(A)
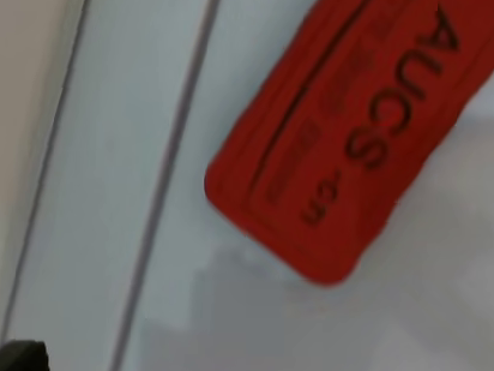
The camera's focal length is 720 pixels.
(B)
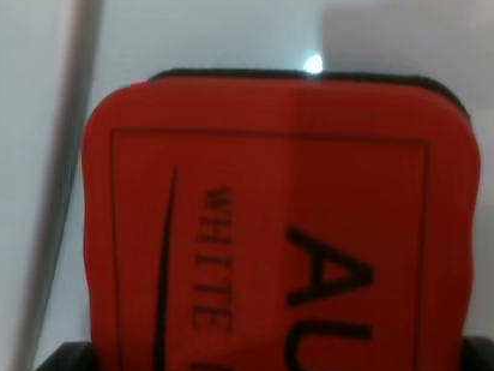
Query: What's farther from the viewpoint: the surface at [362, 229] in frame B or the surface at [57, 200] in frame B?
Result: surface at [57, 200] in frame B
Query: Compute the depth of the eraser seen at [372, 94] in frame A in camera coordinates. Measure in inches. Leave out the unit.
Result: 8.5
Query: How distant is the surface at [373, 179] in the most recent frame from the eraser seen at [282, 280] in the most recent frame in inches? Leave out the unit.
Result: 0.7
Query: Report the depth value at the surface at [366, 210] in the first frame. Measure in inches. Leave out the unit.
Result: 8.6
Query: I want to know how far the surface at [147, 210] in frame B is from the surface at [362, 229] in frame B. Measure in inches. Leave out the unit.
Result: 1.1
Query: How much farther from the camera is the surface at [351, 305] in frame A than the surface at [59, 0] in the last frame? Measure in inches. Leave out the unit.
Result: 4.8
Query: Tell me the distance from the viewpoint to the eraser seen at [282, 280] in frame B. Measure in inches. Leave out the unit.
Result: 3.6
